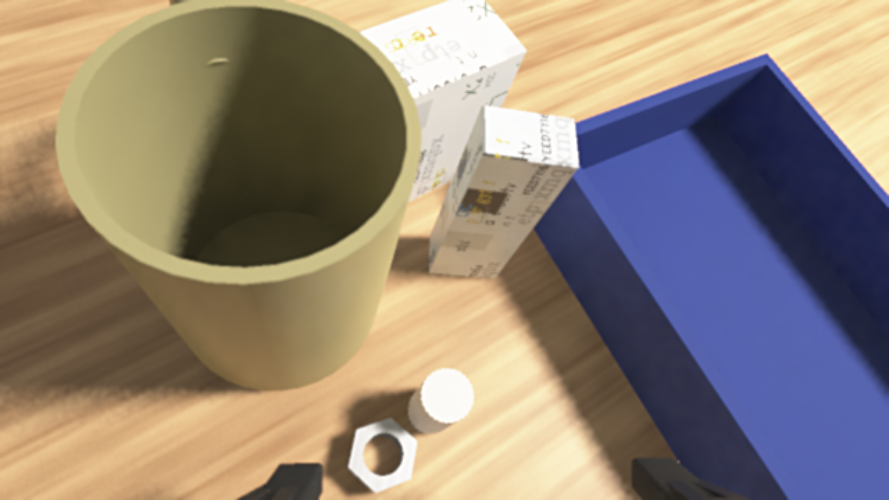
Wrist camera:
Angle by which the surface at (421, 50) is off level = 0°
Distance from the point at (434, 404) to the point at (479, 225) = 5.6 centimetres
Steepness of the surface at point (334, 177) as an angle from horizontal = 90°
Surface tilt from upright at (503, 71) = 0°
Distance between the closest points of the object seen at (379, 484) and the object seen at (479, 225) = 5.6 centimetres
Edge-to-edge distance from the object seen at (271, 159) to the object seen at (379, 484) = 2.1 centimetres
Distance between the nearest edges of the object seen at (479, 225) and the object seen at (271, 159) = 2.0 centimetres
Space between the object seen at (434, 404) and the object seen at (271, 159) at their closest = 2.4 centimetres
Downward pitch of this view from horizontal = 63°
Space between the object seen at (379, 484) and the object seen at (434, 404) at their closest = 0.5 centimetres
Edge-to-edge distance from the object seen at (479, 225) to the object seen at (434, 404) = 4.2 centimetres
